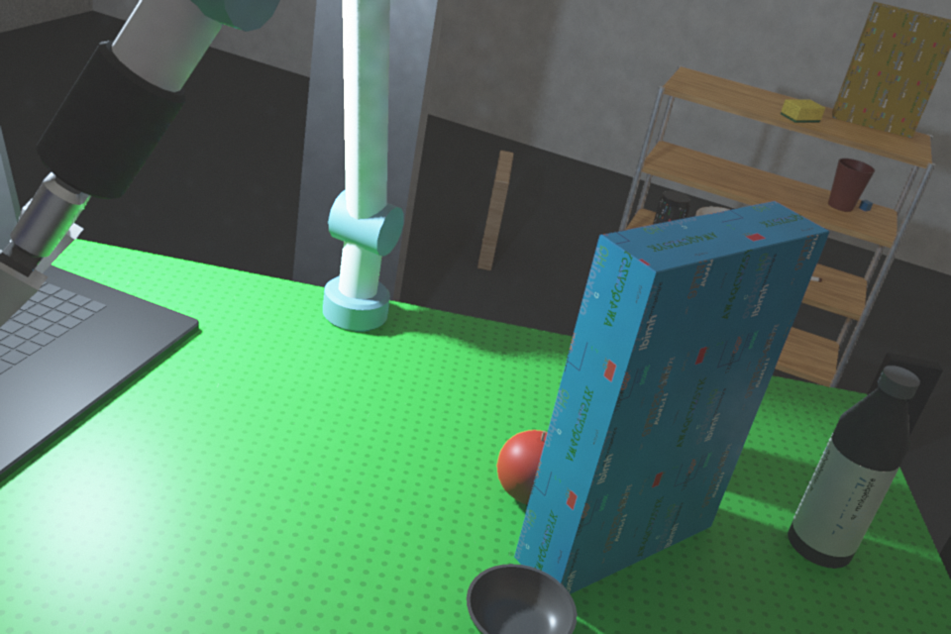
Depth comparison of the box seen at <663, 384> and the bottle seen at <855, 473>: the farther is the bottle.
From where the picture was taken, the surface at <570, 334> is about 299.0 centimeters away.
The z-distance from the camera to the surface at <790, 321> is 78.2 centimeters.
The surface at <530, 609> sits 77.4 centimeters from the camera.
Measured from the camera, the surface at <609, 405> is 69.3 centimeters away.
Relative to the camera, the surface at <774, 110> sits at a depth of 239.3 centimeters.
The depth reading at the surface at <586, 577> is 80.2 centimeters.
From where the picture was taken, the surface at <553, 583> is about 77.7 centimeters away.
